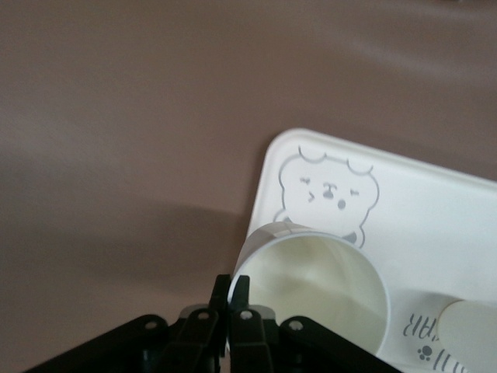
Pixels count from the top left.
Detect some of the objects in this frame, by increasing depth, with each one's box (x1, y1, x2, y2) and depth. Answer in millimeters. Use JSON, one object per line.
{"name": "white round object", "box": [438, 301, 497, 373], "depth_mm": 274}
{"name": "white tray", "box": [248, 129, 497, 373], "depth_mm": 304}

